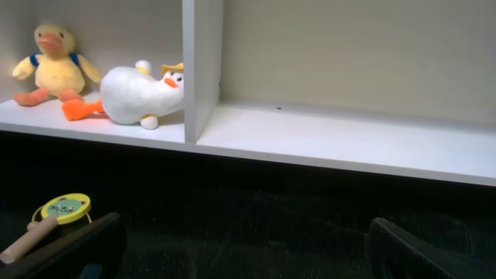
- If the wooden rattle drum at pixel <67, 208> is your reference, is the yellow plush duck at pixel <57, 63> up or down in this image?
= up
- Which lateral direction should the end effector move to line up with the yellow plush duck at pixel <57, 63>?
= left
- Which way do you shift the gripper sideways to narrow the gap between it and the wooden rattle drum at pixel <67, 208>?
= left
